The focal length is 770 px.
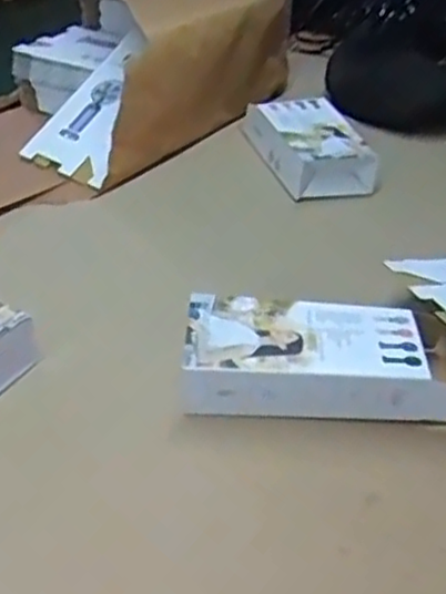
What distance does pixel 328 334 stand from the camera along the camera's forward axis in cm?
62.7

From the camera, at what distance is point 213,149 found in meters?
1.08

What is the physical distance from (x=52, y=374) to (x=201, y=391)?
0.384ft

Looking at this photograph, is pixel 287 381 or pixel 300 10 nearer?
pixel 287 381

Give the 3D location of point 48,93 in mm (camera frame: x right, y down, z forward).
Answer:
(-255, -296, 1124)

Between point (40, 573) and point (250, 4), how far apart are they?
32.27 inches

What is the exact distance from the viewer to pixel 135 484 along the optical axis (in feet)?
1.81

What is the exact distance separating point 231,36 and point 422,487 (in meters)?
0.72

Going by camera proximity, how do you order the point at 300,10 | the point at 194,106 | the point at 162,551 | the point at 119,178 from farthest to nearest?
the point at 300,10
the point at 194,106
the point at 119,178
the point at 162,551

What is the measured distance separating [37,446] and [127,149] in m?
0.49

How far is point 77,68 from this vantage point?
3.598 feet

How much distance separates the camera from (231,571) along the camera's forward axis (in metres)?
0.54

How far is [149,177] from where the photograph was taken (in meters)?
1.10

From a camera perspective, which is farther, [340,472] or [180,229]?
[180,229]

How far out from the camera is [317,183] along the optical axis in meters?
0.91

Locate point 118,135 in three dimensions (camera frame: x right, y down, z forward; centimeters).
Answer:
(-12.7, -19.5, 93.7)

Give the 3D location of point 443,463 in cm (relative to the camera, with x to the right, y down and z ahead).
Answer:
(16.9, 12.9, 59.6)

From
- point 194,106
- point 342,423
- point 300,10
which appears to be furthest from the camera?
point 300,10

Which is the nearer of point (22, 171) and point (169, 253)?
point (22, 171)

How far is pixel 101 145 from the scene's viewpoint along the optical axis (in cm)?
95.1

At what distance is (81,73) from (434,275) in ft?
2.00

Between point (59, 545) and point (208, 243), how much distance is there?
0.56m

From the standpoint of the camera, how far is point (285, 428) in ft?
1.96
